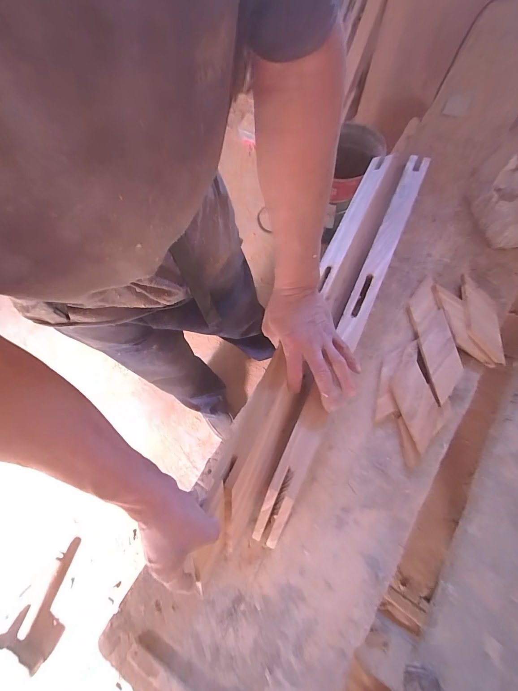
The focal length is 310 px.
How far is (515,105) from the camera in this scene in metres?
0.754

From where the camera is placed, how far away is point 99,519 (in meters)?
1.134

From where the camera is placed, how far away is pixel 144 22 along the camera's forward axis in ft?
0.532

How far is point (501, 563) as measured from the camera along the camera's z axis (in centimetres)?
41.9

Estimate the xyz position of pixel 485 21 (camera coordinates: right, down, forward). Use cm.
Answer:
(63.7, -91.0, 87.6)

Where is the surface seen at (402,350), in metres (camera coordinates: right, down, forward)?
(0.243, 0.009, 0.529)

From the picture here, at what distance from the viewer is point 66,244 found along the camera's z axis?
0.756ft

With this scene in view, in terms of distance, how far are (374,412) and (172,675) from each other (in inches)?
17.85

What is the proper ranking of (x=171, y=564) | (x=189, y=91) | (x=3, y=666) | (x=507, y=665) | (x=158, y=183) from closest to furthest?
(x=189, y=91) → (x=158, y=183) → (x=171, y=564) → (x=507, y=665) → (x=3, y=666)

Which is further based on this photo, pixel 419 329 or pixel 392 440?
pixel 419 329

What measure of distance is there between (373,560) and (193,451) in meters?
0.876

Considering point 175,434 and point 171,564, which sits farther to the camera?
point 175,434

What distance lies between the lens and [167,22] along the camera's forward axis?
0.172 metres

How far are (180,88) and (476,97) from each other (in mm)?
920

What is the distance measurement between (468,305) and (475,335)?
0.192ft

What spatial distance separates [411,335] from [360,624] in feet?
1.417

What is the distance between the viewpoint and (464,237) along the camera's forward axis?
61.9cm

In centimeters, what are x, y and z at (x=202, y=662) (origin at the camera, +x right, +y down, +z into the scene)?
(-7.5, 42.2, 41.5)

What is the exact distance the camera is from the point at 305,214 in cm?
35.9

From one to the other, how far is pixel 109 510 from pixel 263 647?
3.058ft

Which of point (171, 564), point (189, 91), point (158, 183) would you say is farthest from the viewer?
point (171, 564)

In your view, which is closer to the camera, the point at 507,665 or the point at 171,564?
the point at 171,564

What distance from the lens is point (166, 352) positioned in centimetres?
68.3
